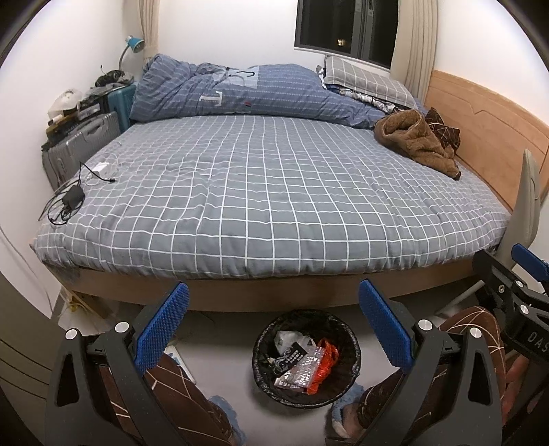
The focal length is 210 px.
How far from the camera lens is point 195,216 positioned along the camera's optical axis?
1.313 feet

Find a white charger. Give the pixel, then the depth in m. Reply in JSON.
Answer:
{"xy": [100, 169], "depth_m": 0.510}

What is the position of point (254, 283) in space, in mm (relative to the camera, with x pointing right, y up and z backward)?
(-39, -123, -435)

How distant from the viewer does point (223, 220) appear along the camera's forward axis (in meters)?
0.396

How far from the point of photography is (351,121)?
3.444 ft

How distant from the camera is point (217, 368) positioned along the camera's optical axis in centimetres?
60.6

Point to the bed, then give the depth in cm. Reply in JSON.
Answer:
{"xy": [275, 192], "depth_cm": 49.2}

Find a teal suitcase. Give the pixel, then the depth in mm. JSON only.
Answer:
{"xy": [120, 99], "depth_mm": 787}

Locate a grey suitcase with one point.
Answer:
(74,151)

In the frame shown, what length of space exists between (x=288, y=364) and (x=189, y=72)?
1.468 metres

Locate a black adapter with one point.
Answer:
(74, 198)

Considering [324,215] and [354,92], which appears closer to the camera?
[324,215]

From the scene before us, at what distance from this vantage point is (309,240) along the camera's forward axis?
1.284 feet

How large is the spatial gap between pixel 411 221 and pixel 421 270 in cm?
15.7

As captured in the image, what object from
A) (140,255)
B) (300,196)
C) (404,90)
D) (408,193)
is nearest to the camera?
(140,255)

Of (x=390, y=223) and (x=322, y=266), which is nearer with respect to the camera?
(x=322, y=266)

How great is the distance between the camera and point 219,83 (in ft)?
3.071

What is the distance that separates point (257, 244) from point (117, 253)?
0.966 ft

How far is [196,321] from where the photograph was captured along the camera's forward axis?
73.1cm

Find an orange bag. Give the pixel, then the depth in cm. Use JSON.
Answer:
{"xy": [324, 362], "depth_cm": 52.4}

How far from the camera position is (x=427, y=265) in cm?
42.0

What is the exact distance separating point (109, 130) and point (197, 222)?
36.38 inches

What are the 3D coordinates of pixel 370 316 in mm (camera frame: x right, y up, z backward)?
(51, -47, -95)
